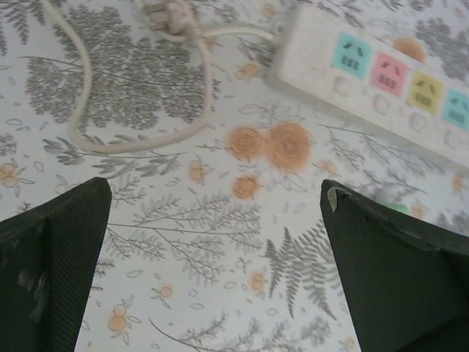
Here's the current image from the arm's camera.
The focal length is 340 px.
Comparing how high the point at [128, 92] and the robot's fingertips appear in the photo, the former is higher.
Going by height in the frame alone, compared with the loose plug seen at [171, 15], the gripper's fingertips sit lower.
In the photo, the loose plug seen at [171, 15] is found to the left of the gripper.
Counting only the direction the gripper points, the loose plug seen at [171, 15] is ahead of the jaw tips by 17.2 cm.
